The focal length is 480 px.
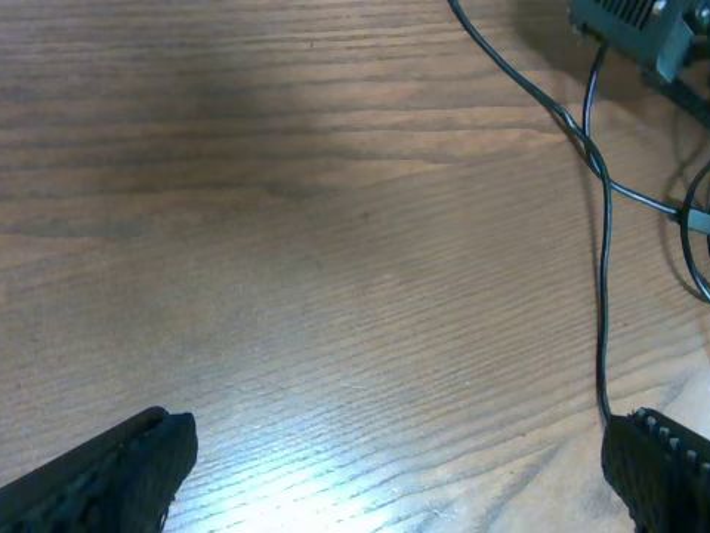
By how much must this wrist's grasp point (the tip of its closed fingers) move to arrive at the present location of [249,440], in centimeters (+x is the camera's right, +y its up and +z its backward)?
(-5.9, -5.0, -14.3)

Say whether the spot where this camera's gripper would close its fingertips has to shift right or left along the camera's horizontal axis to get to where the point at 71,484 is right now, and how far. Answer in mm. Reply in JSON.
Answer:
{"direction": "left", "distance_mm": 49}

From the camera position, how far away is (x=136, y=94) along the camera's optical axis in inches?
9.76

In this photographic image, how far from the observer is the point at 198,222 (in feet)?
0.808

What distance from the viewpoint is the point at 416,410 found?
10.24 inches

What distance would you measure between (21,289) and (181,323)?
0.220 feet

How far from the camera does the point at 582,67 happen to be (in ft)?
1.058

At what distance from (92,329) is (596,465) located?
0.290m

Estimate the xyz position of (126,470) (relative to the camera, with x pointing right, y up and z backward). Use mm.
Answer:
(-39, -35, -86)

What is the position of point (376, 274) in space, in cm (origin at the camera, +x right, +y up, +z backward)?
(1.2, -0.4, -26.5)

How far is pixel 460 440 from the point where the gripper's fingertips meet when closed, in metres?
0.188

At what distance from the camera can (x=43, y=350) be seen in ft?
0.733

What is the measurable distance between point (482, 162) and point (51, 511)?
27.2cm

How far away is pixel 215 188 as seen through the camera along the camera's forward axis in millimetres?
251

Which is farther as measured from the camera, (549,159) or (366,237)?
(549,159)

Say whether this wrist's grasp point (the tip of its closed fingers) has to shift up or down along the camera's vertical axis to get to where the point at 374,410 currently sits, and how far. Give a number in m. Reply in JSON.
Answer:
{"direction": "down", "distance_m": 0.043}

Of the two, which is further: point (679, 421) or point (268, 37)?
point (679, 421)

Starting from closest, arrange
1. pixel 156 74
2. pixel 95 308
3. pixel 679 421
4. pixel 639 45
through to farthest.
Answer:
1. pixel 639 45
2. pixel 95 308
3. pixel 156 74
4. pixel 679 421

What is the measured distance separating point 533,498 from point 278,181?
0.756 feet

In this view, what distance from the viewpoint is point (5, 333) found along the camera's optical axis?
22.1cm

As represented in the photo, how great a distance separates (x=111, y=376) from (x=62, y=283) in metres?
0.047

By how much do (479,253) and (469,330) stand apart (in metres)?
0.046

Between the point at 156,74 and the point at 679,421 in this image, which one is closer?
the point at 156,74

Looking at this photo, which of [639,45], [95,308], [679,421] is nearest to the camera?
[639,45]

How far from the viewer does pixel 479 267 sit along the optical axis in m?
0.281

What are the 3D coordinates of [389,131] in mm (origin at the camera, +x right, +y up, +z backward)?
(21, 79, -279)

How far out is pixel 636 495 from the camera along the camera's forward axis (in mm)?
91
